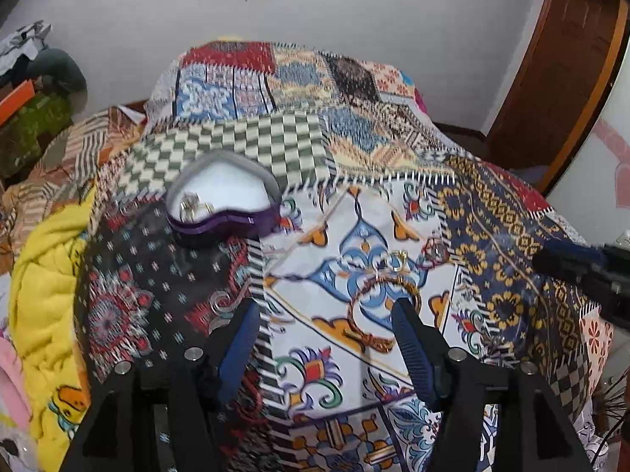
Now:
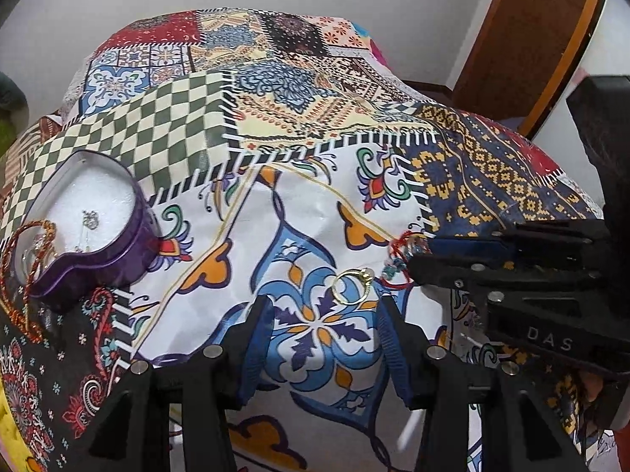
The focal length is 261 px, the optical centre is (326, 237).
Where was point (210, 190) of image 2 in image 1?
[317, 193]
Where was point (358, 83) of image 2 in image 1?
[402, 129]
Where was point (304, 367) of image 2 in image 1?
[369, 293]
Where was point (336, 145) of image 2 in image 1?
[392, 178]
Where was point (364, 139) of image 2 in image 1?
[409, 177]
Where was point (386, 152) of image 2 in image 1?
[421, 186]
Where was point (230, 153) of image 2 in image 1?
[330, 174]
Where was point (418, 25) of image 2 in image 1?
[458, 70]
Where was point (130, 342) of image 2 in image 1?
[261, 270]
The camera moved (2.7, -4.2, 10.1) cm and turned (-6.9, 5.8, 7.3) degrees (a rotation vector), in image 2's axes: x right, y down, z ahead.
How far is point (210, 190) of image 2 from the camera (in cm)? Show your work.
Same point in image 1: (317, 193)
Lens distortion: too large to triangulate
Depth by eye ≈ 14.0 cm
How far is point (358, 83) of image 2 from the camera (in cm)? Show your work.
Same point in image 1: (402, 129)
Lens distortion: too large to triangulate
Depth by eye ≈ 45.5 cm
